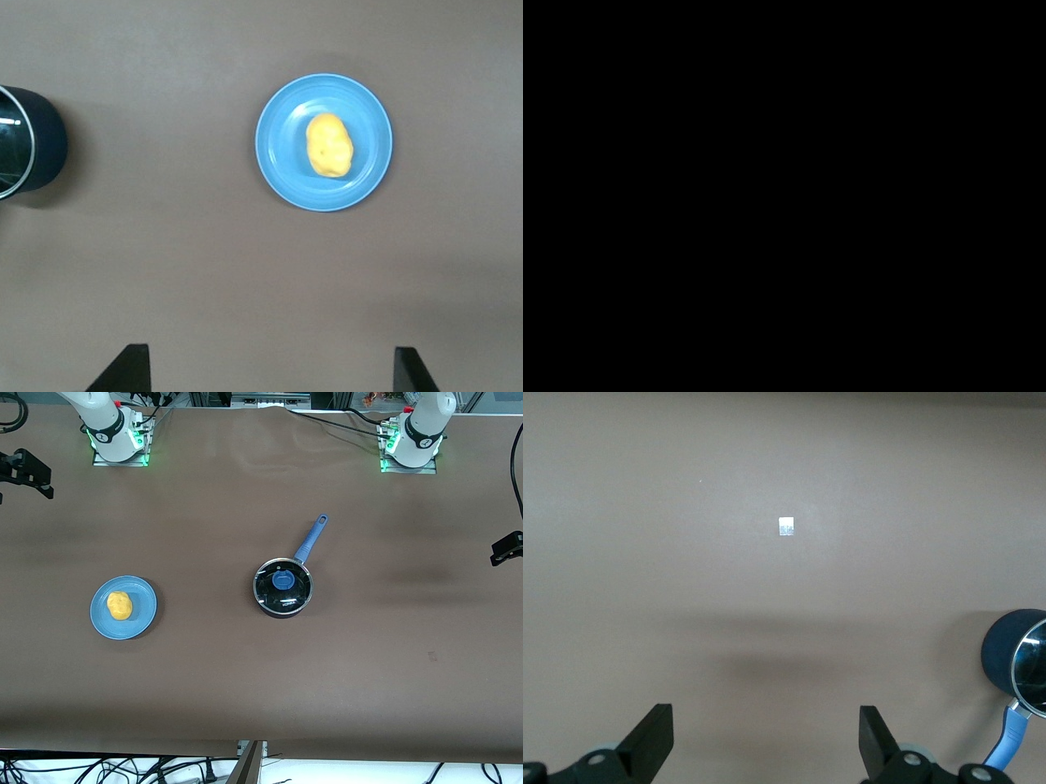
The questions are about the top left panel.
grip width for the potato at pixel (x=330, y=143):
0.065 m.
